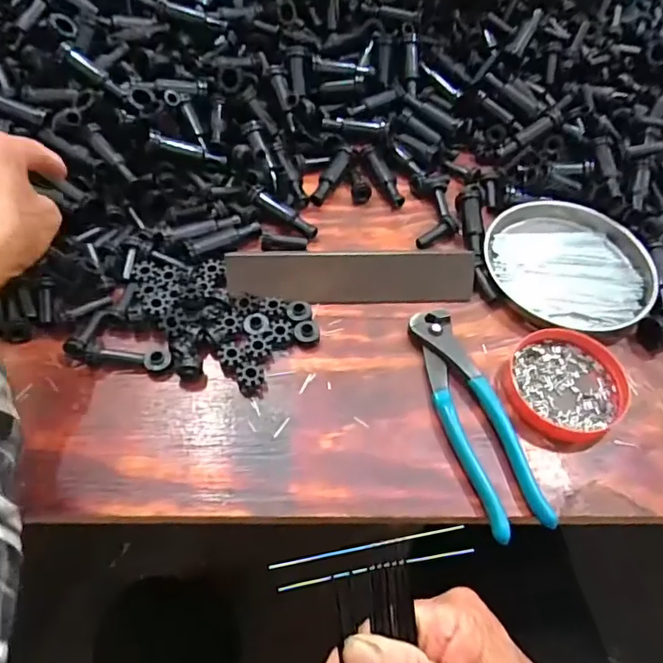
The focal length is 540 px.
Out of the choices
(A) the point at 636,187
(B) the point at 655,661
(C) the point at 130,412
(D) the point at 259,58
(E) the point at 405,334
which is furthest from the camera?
(B) the point at 655,661

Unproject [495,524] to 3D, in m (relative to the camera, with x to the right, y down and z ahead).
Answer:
(0.099, 0.116, 0.325)

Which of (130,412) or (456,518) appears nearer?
(456,518)

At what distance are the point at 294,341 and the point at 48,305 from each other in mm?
183

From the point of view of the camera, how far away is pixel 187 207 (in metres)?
0.455

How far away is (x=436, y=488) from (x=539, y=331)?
0.488ft

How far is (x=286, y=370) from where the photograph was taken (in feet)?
1.272

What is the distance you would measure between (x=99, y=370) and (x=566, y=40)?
545 mm

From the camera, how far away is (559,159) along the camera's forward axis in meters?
0.509

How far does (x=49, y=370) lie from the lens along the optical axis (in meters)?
0.376

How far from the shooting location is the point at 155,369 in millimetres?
372

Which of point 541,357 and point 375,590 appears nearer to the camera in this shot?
point 375,590

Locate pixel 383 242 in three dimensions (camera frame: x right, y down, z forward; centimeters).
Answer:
(4.5, -7.7, 46.8)

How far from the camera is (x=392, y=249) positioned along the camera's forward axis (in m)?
0.466

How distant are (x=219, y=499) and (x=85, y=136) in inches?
12.67

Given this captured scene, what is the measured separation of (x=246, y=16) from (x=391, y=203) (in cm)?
24.6

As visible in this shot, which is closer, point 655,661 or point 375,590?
point 375,590

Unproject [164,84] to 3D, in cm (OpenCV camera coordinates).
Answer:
(-15.1, -22.4, 48.8)

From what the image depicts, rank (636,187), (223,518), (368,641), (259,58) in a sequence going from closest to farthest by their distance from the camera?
(368,641), (223,518), (636,187), (259,58)

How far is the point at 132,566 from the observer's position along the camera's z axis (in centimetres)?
101.9

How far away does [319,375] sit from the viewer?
387 mm

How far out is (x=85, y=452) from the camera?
13.66 inches

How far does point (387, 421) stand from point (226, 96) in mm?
341
